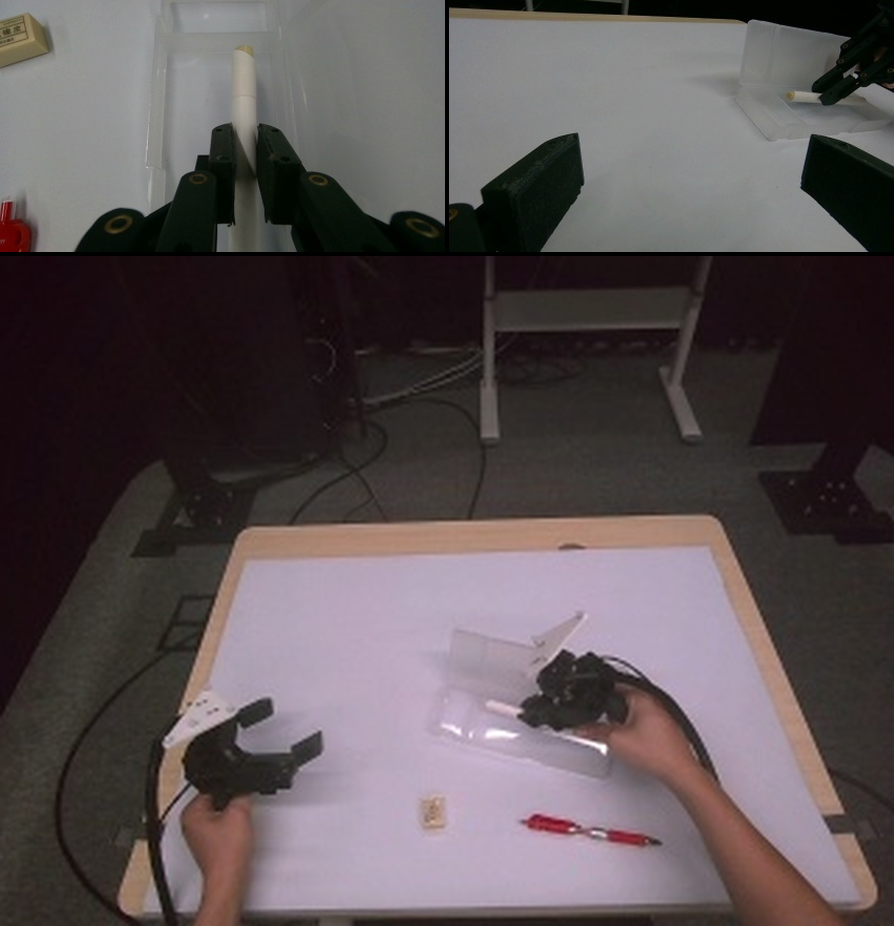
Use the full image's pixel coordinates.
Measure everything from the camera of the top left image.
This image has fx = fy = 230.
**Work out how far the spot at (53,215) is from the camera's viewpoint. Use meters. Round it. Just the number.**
0.12

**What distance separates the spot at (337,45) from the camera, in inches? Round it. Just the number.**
6

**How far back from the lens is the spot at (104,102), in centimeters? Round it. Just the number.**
14

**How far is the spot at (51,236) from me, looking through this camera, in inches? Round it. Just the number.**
5

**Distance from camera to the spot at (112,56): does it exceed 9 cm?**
Yes

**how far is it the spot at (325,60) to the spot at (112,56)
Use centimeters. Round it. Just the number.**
14

